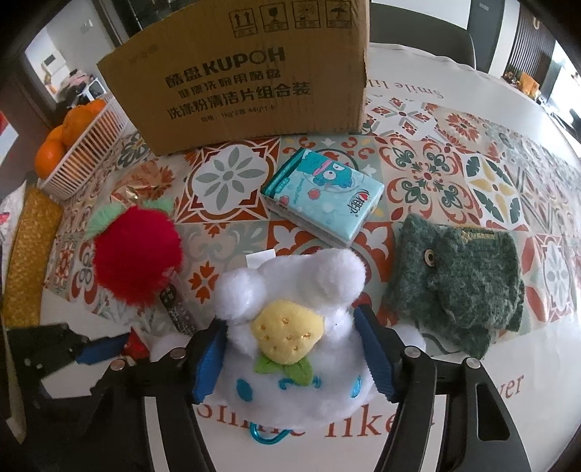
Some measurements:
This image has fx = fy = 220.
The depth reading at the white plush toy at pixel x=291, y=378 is 8.1 cm.
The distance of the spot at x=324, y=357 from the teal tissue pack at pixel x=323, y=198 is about 9.4 cm.
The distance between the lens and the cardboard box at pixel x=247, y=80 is 13.7 cm.
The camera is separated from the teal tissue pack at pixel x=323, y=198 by 13.8 cm.
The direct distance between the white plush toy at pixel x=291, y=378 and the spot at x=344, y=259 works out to 5.3 cm.
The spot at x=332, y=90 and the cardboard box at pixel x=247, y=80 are 6.8 cm apart.
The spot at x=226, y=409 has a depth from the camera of 12.2 cm.
